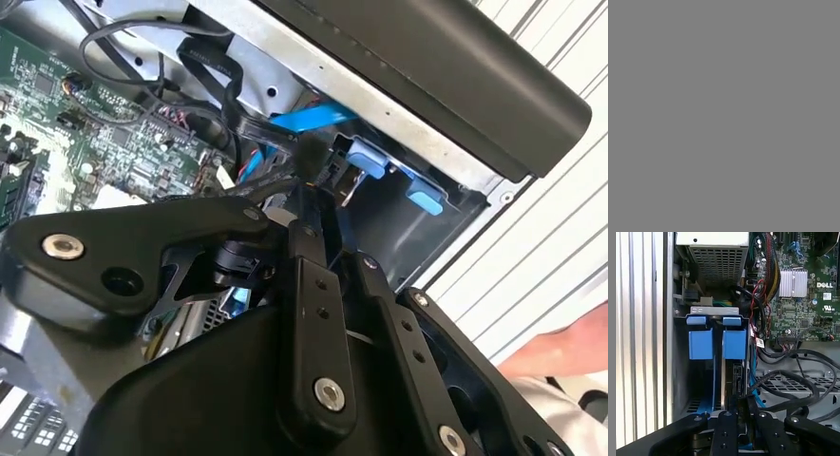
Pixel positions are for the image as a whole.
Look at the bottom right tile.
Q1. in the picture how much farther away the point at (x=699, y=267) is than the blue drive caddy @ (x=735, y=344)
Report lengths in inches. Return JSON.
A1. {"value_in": 1.4}

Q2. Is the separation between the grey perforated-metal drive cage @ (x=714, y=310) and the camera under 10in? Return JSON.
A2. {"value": true}

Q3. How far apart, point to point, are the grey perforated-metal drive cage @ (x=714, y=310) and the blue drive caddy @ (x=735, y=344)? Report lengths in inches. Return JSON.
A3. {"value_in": 1.4}

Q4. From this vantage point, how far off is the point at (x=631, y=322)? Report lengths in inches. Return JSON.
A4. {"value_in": 12.6}

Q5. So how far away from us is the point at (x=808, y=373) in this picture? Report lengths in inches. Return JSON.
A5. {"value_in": 12.8}

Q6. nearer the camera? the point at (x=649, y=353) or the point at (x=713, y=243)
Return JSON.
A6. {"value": "point at (x=713, y=243)"}

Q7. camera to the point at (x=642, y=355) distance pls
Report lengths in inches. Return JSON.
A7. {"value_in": 12.7}

